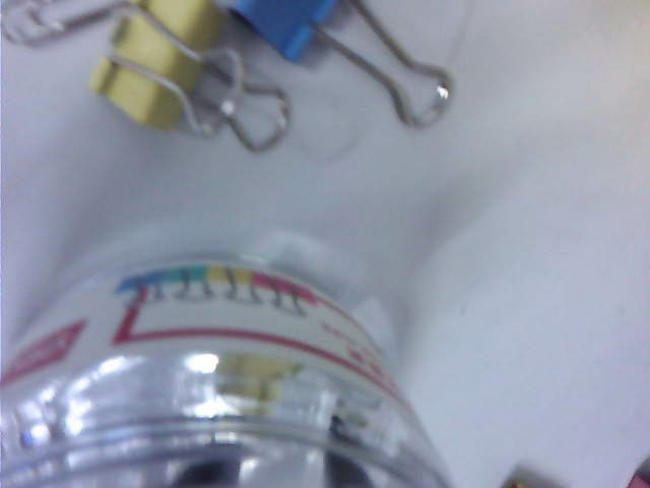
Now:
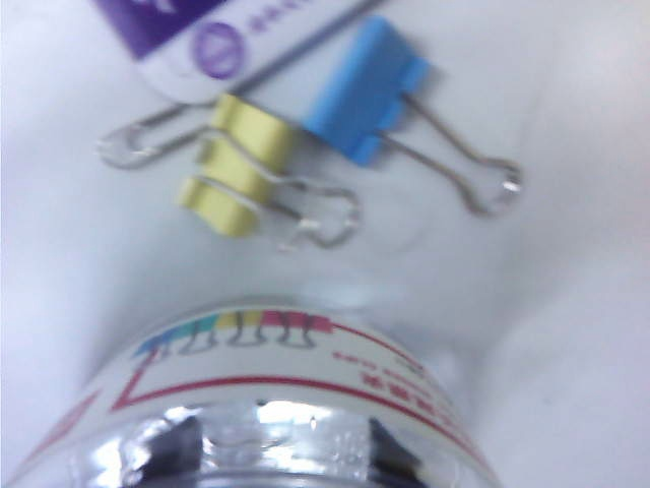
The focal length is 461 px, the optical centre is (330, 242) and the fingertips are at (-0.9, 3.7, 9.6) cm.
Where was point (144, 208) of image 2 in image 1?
[51, 93]
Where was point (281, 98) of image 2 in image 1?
out of view
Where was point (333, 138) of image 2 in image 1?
[264, 25]
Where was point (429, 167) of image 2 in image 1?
[362, 69]
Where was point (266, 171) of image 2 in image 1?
[190, 50]
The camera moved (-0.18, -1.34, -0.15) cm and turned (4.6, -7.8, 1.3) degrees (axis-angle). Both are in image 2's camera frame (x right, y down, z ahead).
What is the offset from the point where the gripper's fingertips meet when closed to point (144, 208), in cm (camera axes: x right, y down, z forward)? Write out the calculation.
Same point in image 1: (51, 93)
Lens distortion: small
Corrected for the turn = (51, 93) rotated by (-4.6, 7.8, -1.3) degrees = (133, 147)
Disparity in y = 147 - 208 = -61 px
Pixels from centre = 147 - 242 = -95 px
Depth = (focal length * move down - pixels from centre * move ahead) / disparity = (461 * (-1.34) - (-95) * (-0.15)) / (-61) = (-617.74 - 14.25) / (-61) = -631.99 / (-61) = 10.4 cm
Right of the camera = (x - centre x) * depth / focal length = (144 - 330) * 10.4 / 461 = -4.2 cm
Down from the camera = (y - centre y) * depth / focal length = (208 - 242) * 10.4 / 461 = -0.8 cm
From the fingertips = (right, down, depth) - fingertips = (-4.2, -0.8, 10.4) - (-0.9, 3.7, 9.6) = (-3.3, -4.5, 0.8) cm
Between the fingers? no
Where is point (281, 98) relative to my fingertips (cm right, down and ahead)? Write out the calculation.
Same point in image 1: out of view, so can't triangulate
Estimated depth ≈ 9.8 cm
Right of the camera = (x - centre x) * depth / focal length = (281 - 330) * 9.8 / 461 = -1.0 cm
Down from the camera = (y - centre y) * depth / focal length = (98 - 242) * 9.8 / 461 = -3.1 cm
From the fingertips = (right, down, depth) - fingertips = (-1.0, -3.1, 9.8) - (-0.9, 3.7, 9.6) = (-0.1, -6.8, 0.2) cm
Between the fingers? no
